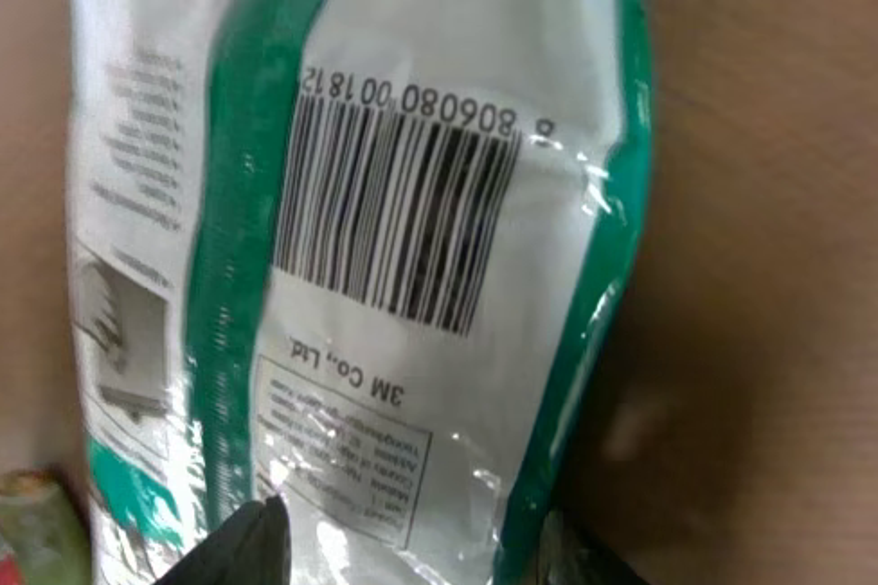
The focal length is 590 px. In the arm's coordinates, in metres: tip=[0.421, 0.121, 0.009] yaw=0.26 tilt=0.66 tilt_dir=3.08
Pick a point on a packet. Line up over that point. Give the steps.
Packet: pixel (360, 164)
Where the gripper would land: (410, 528)
Error right in the picture ≈ -0.008 m
Error up in the picture ≈ 0.058 m
Picture right, in the arm's axes = (cos(yaw), sin(yaw)) = (cos(0.26), sin(0.26)) = (0.966, 0.257)
Picture up, in the arm's axes = (-sin(yaw), cos(yaw)) = (-0.257, 0.966)
Move = error right * picture right + error up * picture up = -0.008 * (0.966, 0.257) + 0.058 * (-0.257, 0.966) = (-0.023, 0.054) m
New position = tip + move = (0.421, 0.121) + (-0.023, 0.054) = (0.398, 0.175) m
Distance to move = sqrt((-0.023)^2 + 0.054^2) = 0.059 m
Lined up before the move (within 0.02 m)? 0.059 >= 0.02, so no
